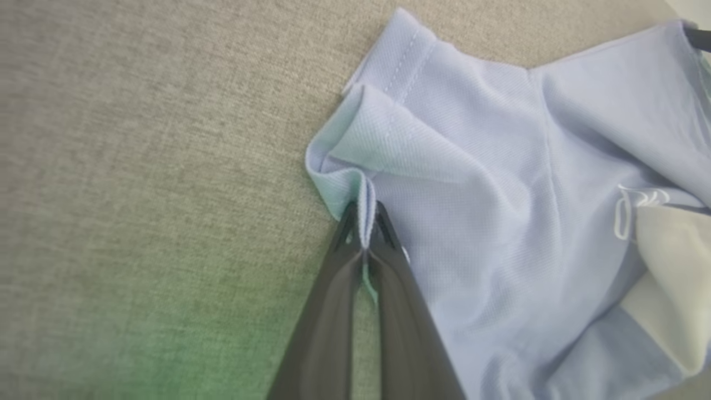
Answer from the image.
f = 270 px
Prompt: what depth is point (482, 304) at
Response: Approximately 10.6 cm.

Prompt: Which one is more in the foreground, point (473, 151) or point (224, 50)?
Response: Closer: point (224, 50)

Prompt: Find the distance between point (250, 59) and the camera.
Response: I'd estimate 9.3 cm.

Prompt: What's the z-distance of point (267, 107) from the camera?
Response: That's 9.3 cm.

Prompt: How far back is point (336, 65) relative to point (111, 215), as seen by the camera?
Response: Roughly 2.5 cm farther from the camera.

